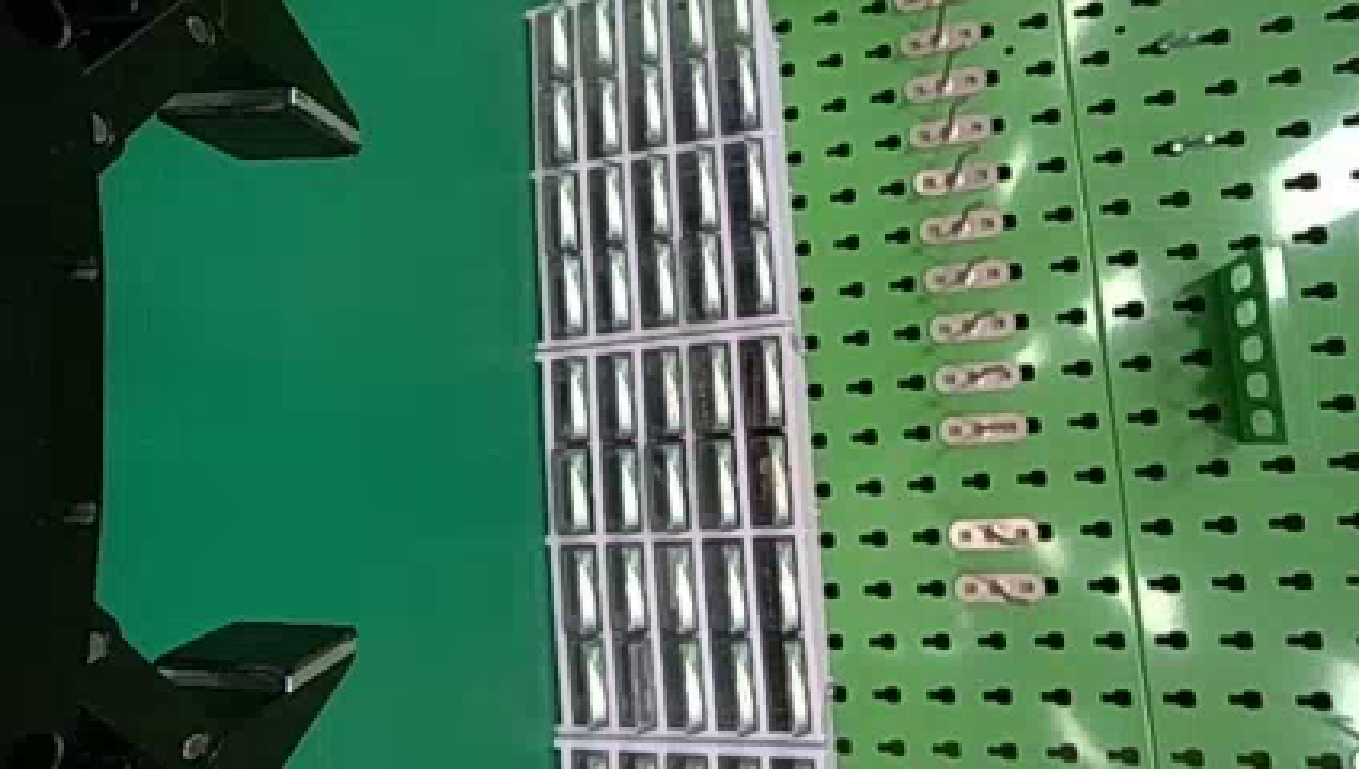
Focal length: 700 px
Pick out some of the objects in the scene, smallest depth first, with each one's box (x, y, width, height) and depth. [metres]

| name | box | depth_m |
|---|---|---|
| green pegboard | [103, 0, 451, 769] | 0.374 |
| green terminal block | [1212, 250, 76, 195] | 0.569 |
| green pegboard | [776, 0, 583, 769] | 0.636 |

